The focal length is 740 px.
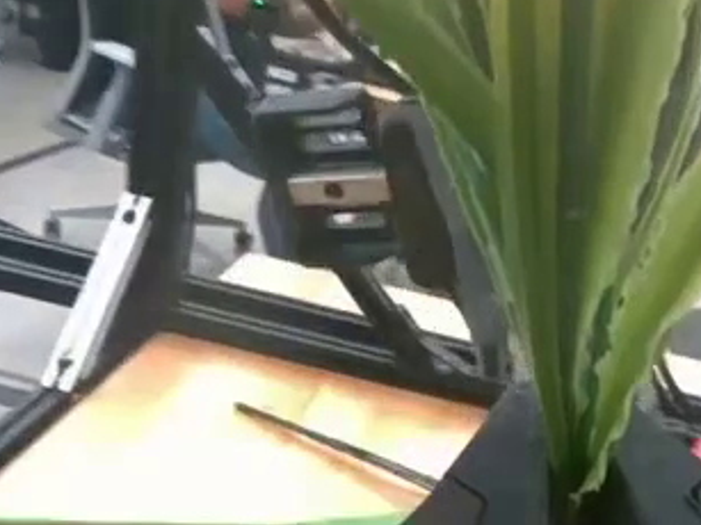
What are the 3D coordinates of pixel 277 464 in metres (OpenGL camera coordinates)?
(-0.045, -0.129, -0.484)

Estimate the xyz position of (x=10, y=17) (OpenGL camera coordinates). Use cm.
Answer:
(-161.4, 118.4, -399.5)

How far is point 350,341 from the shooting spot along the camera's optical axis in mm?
606

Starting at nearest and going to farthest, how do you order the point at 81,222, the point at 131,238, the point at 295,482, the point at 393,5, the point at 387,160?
1. the point at 393,5
2. the point at 387,160
3. the point at 295,482
4. the point at 131,238
5. the point at 81,222

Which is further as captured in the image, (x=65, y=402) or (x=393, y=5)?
(x=65, y=402)

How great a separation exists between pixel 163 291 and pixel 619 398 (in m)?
0.555

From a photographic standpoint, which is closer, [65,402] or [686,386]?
[65,402]

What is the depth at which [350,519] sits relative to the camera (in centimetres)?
42.9

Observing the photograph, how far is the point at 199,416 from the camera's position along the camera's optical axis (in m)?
0.523

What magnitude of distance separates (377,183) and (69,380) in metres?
0.373

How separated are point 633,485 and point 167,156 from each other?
1.756ft

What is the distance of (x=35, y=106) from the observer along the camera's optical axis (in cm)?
379.3

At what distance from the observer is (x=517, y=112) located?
0.074 metres

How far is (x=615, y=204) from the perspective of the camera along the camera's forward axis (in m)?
0.074

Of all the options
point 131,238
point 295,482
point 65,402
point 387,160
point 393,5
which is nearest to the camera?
point 393,5

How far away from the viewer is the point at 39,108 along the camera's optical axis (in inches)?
149.88

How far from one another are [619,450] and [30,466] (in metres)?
0.449

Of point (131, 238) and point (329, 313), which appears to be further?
point (329, 313)

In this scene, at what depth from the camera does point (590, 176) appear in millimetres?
74

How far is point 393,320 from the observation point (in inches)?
22.75

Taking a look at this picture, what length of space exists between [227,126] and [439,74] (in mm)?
512

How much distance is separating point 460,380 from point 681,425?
18.4 cm

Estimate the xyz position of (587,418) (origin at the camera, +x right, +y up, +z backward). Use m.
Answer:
(0.028, -0.018, -0.083)
